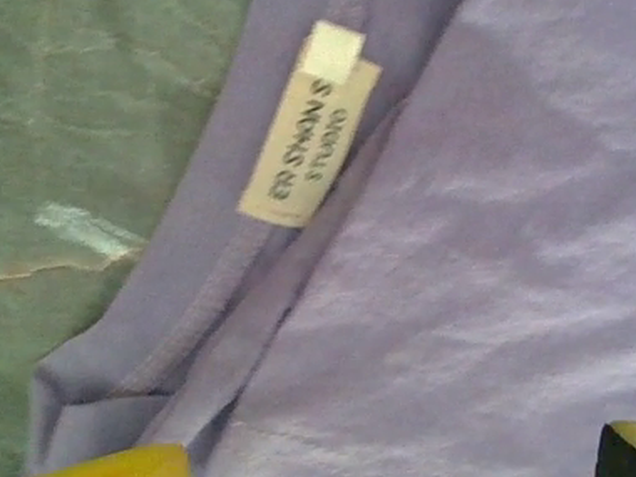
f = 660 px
What's the biggest dimension of the small cream sewn label at (308, 124) (centimetres)? Round it. Write numbers in words.
Answer: five centimetres
